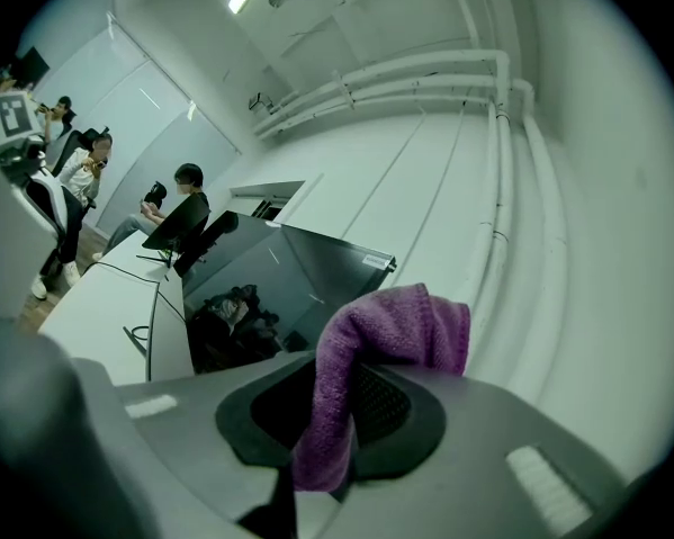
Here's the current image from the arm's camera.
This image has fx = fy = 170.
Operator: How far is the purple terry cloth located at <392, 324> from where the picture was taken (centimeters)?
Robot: about 8.6 centimeters
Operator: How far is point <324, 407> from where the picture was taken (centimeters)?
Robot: about 8.3 centimeters
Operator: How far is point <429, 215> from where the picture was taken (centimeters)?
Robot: about 60.5 centimeters
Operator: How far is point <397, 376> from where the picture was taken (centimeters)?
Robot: about 6.9 centimeters
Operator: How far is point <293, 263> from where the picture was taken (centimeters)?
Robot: about 19.2 centimeters
